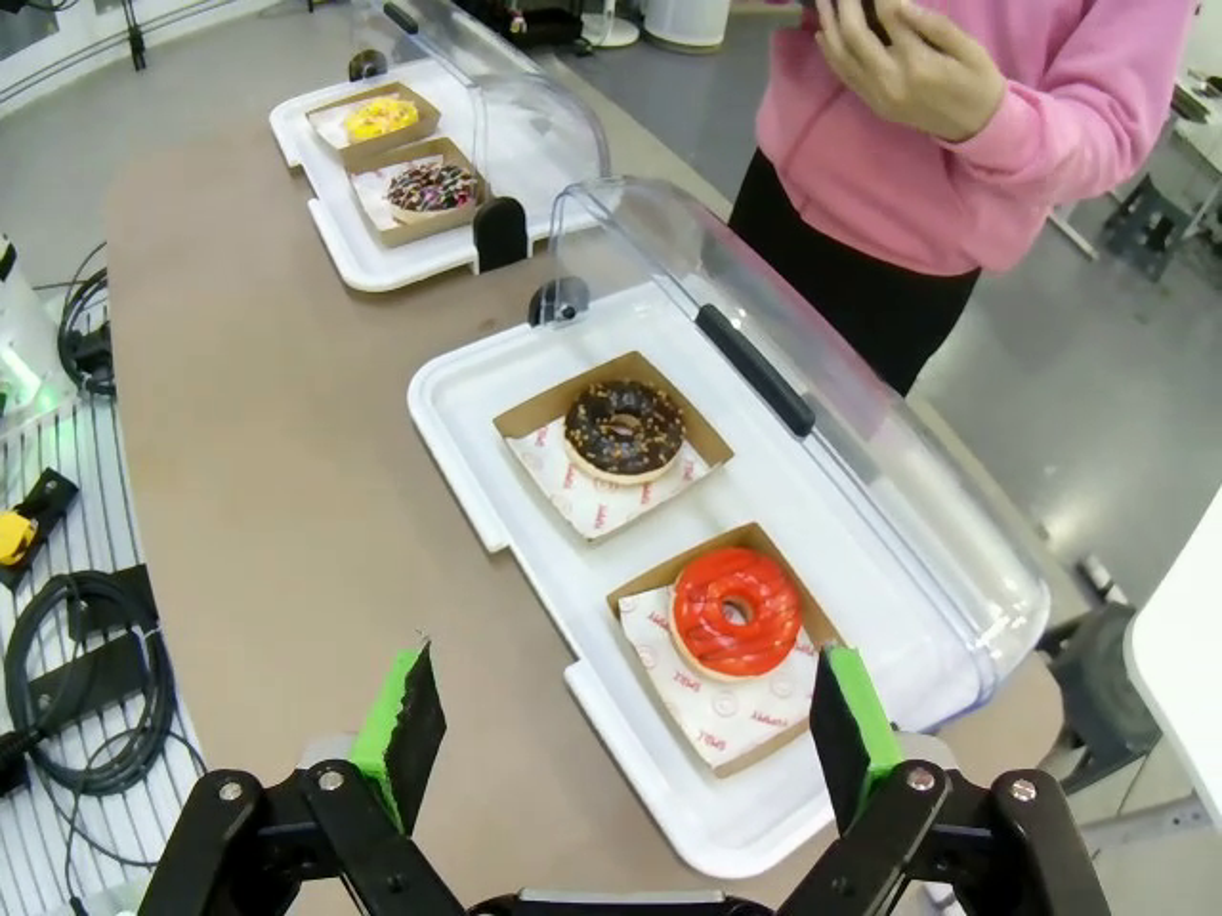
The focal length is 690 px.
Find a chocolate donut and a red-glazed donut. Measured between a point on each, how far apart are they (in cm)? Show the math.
Chocolate donut: pixel (621, 424), depth ~ 53.9 cm
Red-glazed donut: pixel (732, 581), depth ~ 46.2 cm
Gap across the image ~ 13.4 cm
Depth gap = 53.9 - 46.2 = 7.7 cm
Straight-line distance = sqrt(gap across the image**2 + depth gap**2) = sqrt(13.4**2 + 7.7**2) = 15.5 cm
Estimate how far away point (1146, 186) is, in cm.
236.3
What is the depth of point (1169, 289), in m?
2.574
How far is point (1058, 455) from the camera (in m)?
1.876
